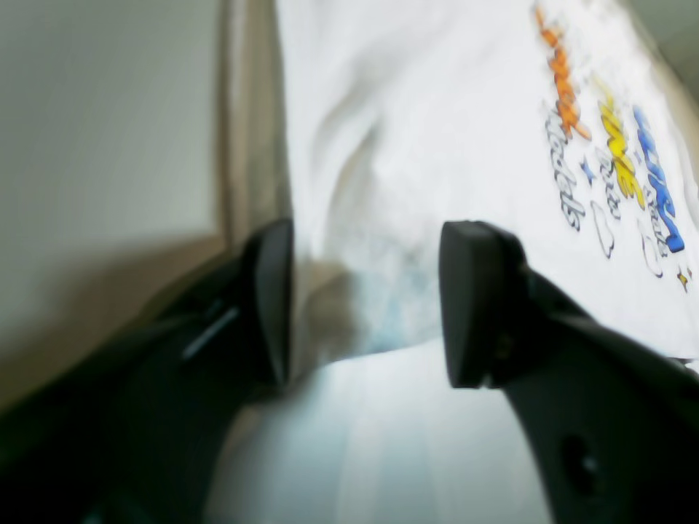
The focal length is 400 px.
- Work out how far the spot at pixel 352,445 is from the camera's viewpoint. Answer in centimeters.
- 11 centimeters
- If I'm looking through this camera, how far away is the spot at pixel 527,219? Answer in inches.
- 8 inches
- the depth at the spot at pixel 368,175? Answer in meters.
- 0.14 meters
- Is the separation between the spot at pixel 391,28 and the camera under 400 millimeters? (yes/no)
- yes
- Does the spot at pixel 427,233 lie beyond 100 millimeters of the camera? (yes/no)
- yes
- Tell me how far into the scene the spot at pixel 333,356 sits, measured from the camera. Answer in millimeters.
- 118 millimeters
